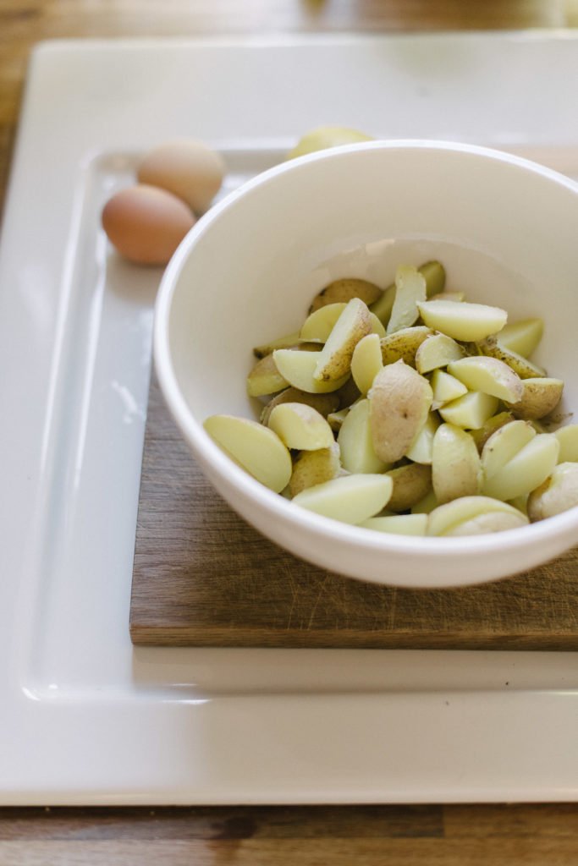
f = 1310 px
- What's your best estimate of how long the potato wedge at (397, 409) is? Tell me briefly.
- Physically, the potato wedge at (397, 409) is about 5.2 cm in length.
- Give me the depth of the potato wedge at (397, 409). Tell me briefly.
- The potato wedge at (397, 409) has a depth from the camera of 67.5 cm.
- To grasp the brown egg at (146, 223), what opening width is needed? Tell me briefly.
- The brown egg at (146, 223) measures 4.9 cm across.
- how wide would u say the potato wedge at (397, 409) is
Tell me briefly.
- The potato wedge at (397, 409) has a width of 3.0 cm.
